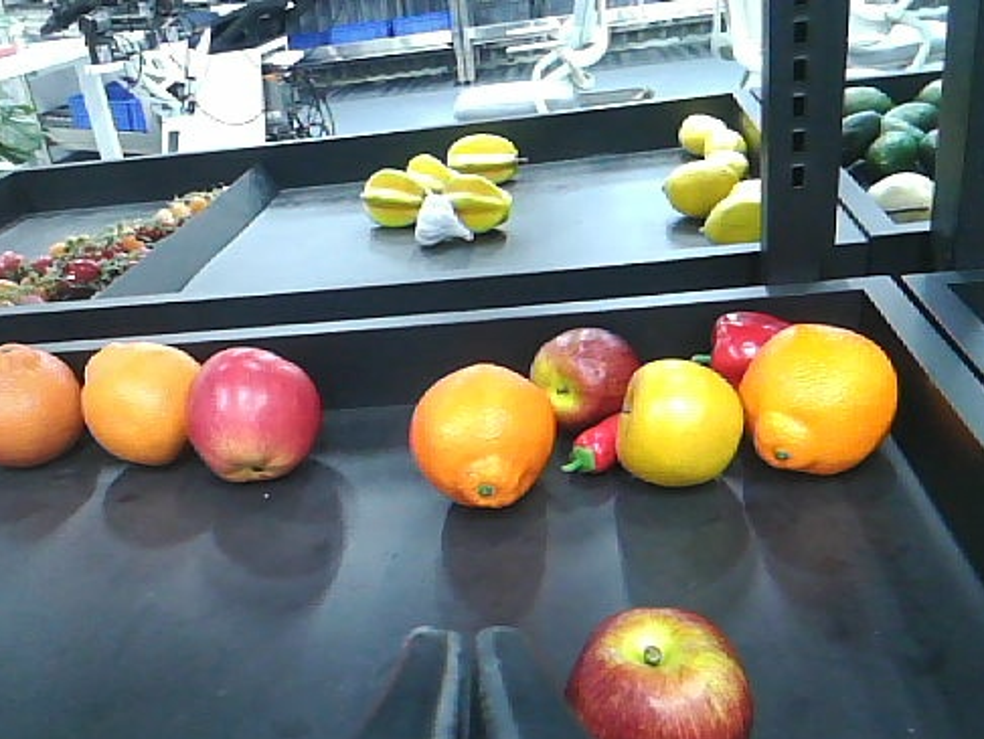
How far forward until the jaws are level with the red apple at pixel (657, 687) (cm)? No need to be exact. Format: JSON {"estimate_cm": 23}
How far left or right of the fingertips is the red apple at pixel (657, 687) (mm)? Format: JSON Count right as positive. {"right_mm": 77}
